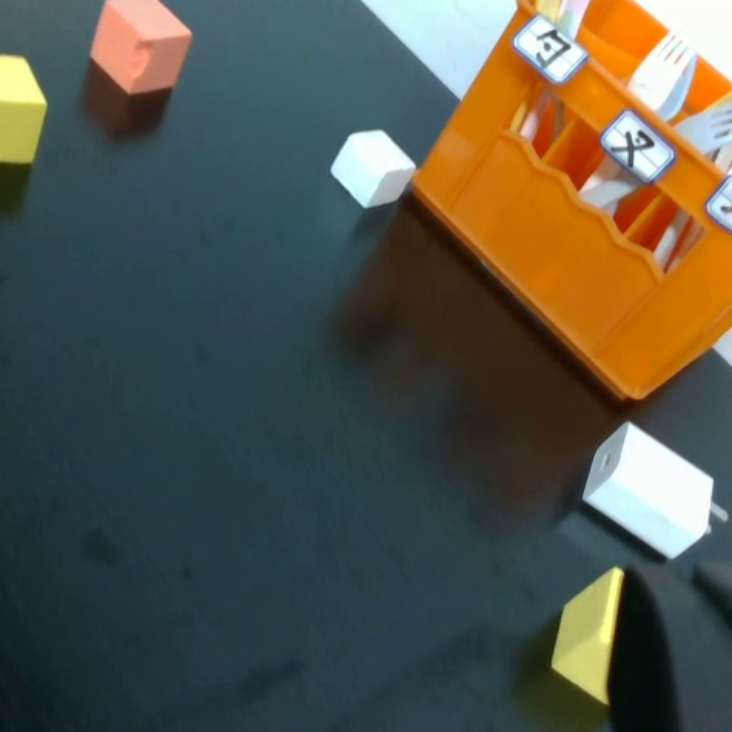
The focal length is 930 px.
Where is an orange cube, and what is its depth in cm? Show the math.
Pixel: (142, 42)
Edge pixels: (97, 30), (183, 58)
Size in pixels = √((183 − 97)² + (58 − 30)²) = 90 px
Actual size ≈ 4.9 cm
Distance = focal length × actual size ÷ size in pixels = 930 × 4.9 ÷ 90 = 50.6 cm
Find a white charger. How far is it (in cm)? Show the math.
Pixel: (643, 486)
Edge pixels: (630, 531), (680, 457)
Size in pixels = √((680 − 630)² + (531 − 457)²) = 89 px
Actual size ≈ 4.8 cm
Distance = focal length × actual size ÷ size in pixels = 930 × 4.8 ÷ 89 = 50.2 cm
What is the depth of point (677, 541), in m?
0.466
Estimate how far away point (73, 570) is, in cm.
33.1
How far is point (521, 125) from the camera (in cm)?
53.0
